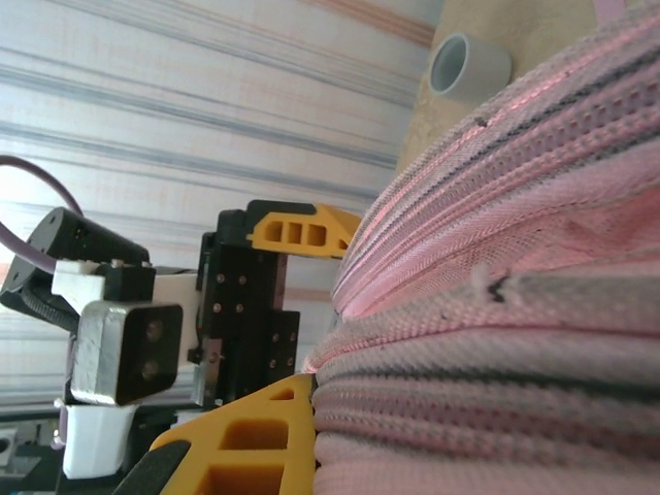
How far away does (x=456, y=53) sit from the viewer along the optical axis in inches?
19.04

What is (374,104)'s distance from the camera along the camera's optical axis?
72.5cm

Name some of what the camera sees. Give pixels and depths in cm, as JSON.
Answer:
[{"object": "grey cup", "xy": [470, 65], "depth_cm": 45.8}]

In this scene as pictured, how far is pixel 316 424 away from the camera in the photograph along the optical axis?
6.8cm

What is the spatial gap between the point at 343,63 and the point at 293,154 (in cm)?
17.5

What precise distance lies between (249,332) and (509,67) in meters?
0.455

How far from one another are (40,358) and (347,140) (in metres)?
0.663

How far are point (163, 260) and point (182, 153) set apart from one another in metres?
0.193

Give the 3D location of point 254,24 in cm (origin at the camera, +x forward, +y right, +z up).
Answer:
(61.2, -11.9, 34.0)

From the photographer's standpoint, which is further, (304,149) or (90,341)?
(304,149)

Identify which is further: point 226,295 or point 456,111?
point 456,111

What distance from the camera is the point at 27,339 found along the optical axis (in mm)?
676

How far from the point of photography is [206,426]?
0.220ft

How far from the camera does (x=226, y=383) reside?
0.713ft

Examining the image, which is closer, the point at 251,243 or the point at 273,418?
the point at 273,418

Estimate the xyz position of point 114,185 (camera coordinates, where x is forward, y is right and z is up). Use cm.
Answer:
(63.4, -34.4, 9.7)

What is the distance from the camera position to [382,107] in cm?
73.1

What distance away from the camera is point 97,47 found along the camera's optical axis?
1.829 feet
